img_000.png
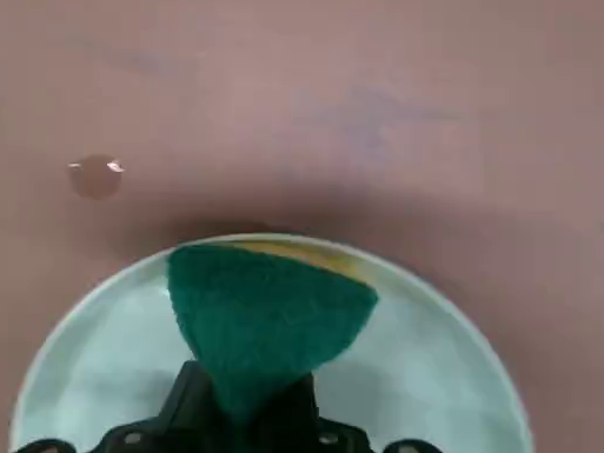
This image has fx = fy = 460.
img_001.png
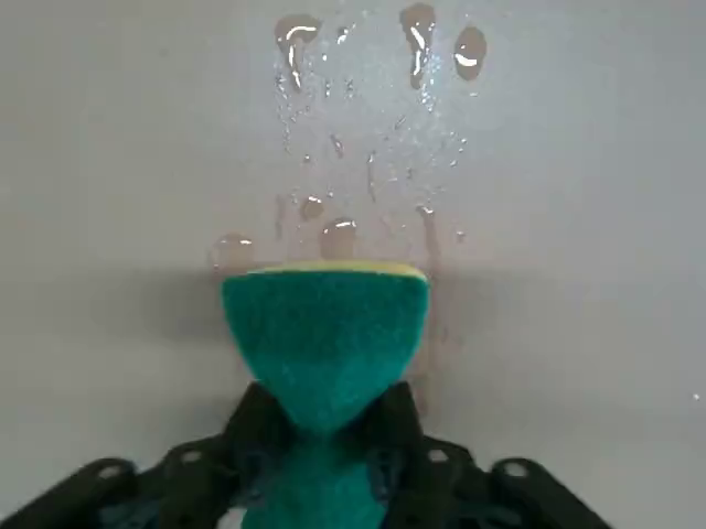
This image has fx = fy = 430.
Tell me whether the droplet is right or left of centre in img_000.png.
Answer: left
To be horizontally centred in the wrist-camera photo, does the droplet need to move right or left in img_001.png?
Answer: left
